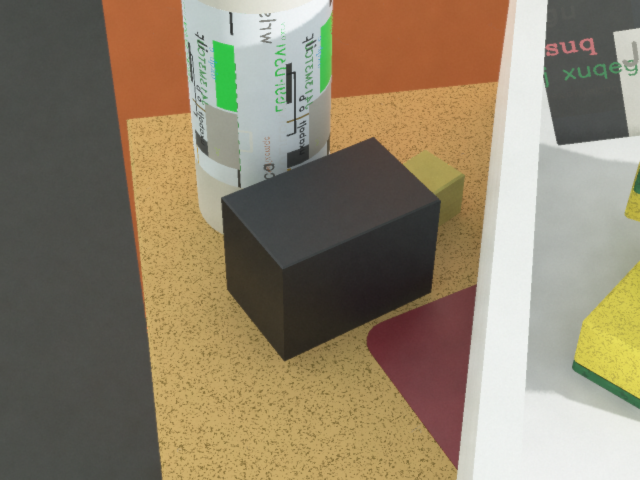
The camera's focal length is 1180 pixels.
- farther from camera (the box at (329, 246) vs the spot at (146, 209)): the spot at (146, 209)
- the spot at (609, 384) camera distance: 57.9 cm
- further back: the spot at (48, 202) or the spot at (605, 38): the spot at (48, 202)
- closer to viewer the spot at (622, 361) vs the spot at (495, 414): the spot at (495, 414)
